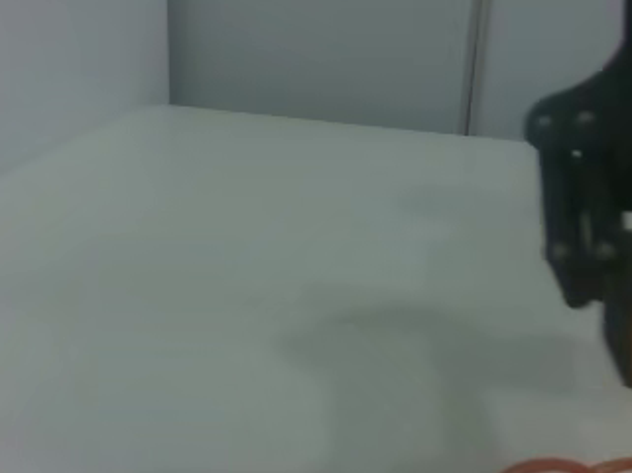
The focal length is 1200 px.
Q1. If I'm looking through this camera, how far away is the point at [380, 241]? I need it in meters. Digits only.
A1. 0.677

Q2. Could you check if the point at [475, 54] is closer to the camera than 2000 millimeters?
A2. Yes

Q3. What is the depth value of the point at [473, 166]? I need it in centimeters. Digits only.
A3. 82.0

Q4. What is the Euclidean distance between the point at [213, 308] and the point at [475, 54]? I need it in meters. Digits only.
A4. 0.403

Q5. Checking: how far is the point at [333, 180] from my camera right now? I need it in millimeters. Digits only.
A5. 785

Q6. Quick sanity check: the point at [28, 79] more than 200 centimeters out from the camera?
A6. No

